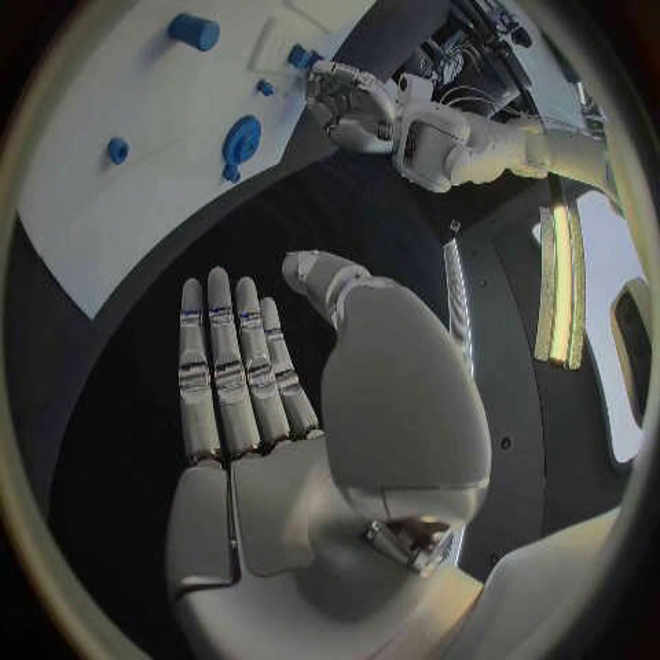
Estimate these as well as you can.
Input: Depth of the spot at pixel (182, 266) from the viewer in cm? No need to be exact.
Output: Roughly 24cm.
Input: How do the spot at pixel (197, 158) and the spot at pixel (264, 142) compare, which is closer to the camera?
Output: The spot at pixel (197, 158).
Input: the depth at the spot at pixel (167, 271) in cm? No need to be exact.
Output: Roughly 22cm.
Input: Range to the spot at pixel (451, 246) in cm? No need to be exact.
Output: Roughly 246cm.
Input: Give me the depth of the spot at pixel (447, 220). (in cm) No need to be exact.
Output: Roughly 232cm.
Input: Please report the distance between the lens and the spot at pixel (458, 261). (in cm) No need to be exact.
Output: Roughly 225cm.
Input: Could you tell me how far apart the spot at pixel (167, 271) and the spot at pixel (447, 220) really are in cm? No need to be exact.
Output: Roughly 328cm.
